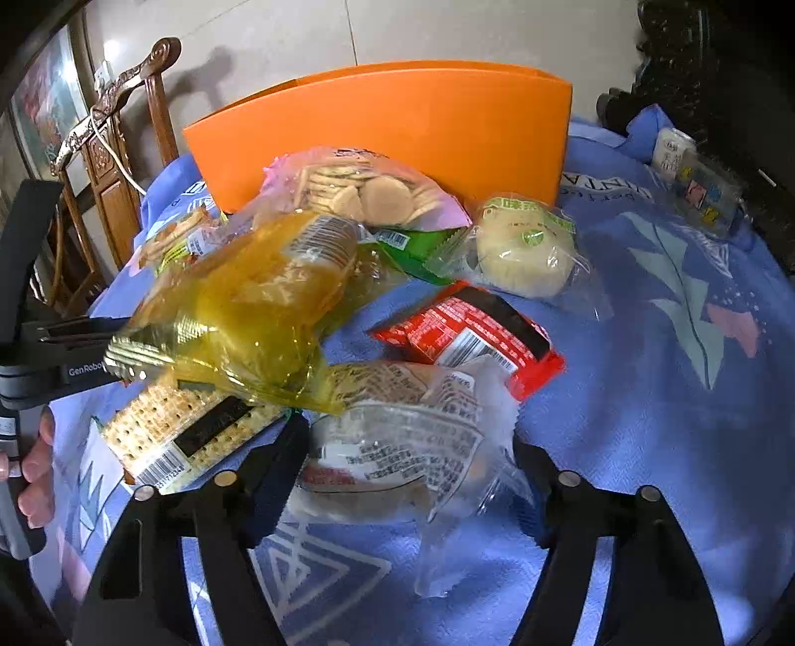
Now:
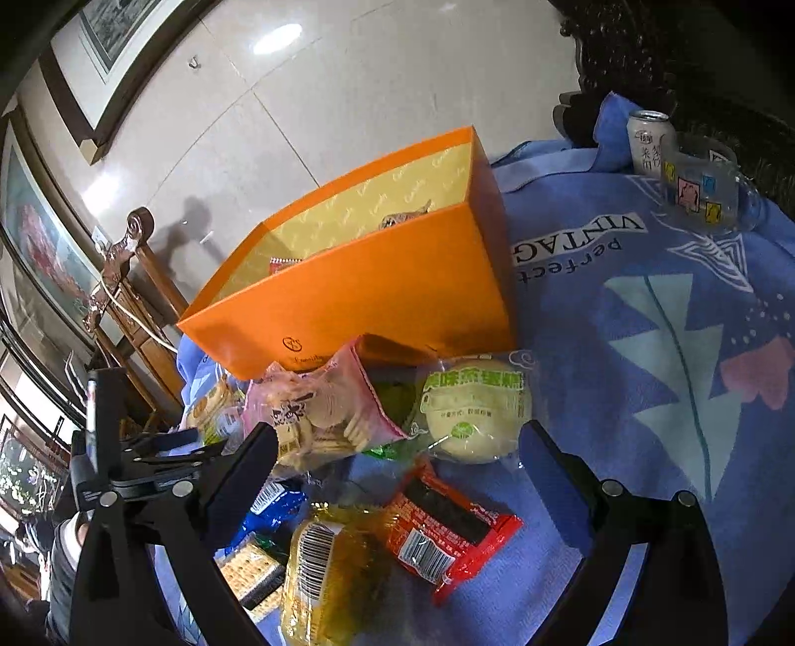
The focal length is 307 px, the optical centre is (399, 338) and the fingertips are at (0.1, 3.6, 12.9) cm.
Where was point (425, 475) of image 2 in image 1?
[474, 286]
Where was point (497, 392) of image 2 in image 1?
[556, 226]
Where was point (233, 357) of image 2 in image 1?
[229, 178]
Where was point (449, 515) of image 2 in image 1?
[512, 321]
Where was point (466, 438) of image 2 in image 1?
[533, 246]
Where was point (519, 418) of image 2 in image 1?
[575, 251]
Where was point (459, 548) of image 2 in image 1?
[523, 357]
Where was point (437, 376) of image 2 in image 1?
[499, 200]
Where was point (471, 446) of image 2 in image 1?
[535, 258]
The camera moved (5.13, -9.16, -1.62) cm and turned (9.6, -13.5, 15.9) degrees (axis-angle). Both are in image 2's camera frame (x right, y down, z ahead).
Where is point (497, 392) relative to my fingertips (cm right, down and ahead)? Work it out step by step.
Match in image 1: (556, 226)
Lens distortion: too large to triangulate
Depth ~ 14.8 cm
Right of the camera ~ 5.0 cm
Down from the camera ~ 2.8 cm
Offset = (right, down, depth) - fingertips = (5.0, 2.8, 14.8) - (0.1, 3.6, 12.9) = (4.9, -0.8, 1.9) cm
If I closed now, would that point be between the fingertips? no
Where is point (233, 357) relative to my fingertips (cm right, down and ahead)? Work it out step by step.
Match in image 1: (229, 178)
Lens distortion: too large to triangulate
Depth ~ 30.3 cm
Right of the camera ~ -18.3 cm
Down from the camera ~ 2.1 cm
Offset = (right, down, depth) - fingertips = (-18.3, 2.1, 30.3) - (0.1, 3.6, 12.9) = (-18.4, -1.5, 17.4) cm
If I closed now, would that point be between the fingertips? no
